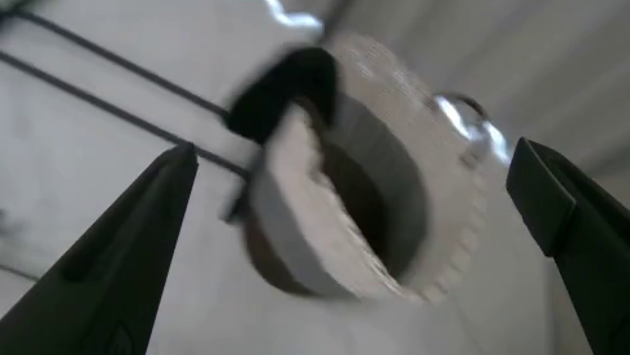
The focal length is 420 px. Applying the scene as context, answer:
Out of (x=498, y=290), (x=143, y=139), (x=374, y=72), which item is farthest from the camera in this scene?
(x=498, y=290)

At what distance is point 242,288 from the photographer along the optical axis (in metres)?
0.996

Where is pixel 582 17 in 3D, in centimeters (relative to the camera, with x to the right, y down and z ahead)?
(74.6, -44.6, 113.0)

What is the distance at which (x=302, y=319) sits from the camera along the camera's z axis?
101.9cm

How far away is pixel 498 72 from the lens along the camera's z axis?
1355 millimetres

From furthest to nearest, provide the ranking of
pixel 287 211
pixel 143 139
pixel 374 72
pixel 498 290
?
pixel 498 290, pixel 143 139, pixel 374 72, pixel 287 211

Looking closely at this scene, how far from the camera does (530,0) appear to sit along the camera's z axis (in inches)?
45.21

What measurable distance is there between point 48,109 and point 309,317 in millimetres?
801

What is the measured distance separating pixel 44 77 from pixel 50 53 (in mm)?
77

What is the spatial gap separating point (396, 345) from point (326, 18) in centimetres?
104.3

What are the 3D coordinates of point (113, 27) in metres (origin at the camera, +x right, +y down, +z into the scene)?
(-0.567, -0.421, 1.161)

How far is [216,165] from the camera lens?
1104 mm

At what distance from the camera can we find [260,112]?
0.713m

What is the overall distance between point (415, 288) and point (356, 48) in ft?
1.628

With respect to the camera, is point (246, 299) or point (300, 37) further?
point (300, 37)

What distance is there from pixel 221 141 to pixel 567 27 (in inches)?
40.69

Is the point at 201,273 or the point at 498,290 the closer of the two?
the point at 201,273

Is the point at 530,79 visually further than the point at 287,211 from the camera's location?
Yes

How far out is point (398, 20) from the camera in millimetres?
1304

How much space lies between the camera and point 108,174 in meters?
0.987

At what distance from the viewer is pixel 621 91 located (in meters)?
1.250

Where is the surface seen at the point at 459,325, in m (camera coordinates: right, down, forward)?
(0.406, 0.418, 1.187)

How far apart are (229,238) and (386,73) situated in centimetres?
54.1
